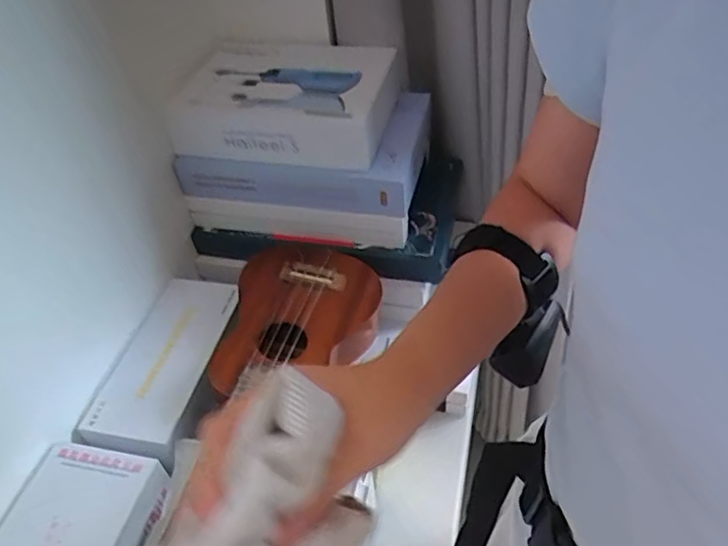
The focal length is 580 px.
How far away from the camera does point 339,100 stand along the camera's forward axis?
692 millimetres

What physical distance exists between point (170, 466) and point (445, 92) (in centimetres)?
60.7

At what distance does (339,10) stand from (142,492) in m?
0.654

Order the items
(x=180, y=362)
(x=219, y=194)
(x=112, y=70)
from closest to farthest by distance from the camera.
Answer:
(x=112, y=70), (x=180, y=362), (x=219, y=194)

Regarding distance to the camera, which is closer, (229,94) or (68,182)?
(68,182)

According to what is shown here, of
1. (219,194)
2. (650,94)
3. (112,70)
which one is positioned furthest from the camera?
(219,194)

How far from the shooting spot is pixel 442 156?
2.879 feet

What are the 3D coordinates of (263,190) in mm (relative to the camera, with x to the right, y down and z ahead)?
(-128, -105, 737)

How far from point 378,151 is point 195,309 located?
303 mm

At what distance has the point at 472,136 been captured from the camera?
0.837m

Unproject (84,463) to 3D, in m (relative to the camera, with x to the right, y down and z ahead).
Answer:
(-0.274, 0.187, 0.569)

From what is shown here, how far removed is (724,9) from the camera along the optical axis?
20.8cm

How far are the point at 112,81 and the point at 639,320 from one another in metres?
0.587

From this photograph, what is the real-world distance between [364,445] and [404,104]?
623 millimetres

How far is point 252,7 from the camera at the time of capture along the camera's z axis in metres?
0.808

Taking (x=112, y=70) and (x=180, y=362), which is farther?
(x=180, y=362)

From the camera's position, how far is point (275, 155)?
27.52 inches

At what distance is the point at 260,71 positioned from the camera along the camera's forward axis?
2.486ft

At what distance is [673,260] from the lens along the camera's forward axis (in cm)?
22.2

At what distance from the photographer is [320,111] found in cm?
67.5

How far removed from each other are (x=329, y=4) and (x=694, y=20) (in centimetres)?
66.8

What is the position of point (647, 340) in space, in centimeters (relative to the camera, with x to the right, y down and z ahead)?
(11.8, 2.8, 24.2)

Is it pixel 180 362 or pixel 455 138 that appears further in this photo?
pixel 455 138
